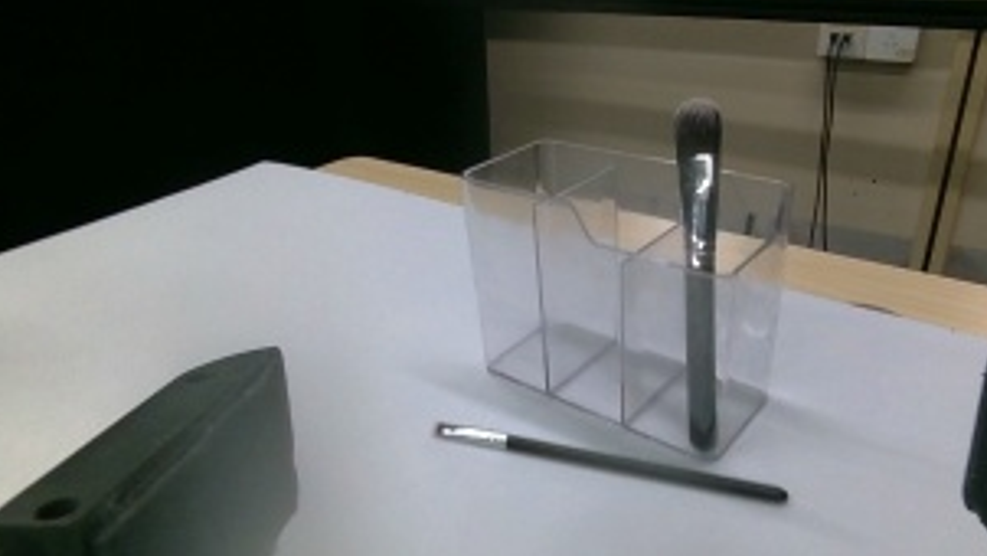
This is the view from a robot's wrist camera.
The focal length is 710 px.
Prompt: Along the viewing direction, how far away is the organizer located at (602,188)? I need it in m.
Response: 0.31 m from the camera.

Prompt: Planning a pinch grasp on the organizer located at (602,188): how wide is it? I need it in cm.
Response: 13 cm or so.

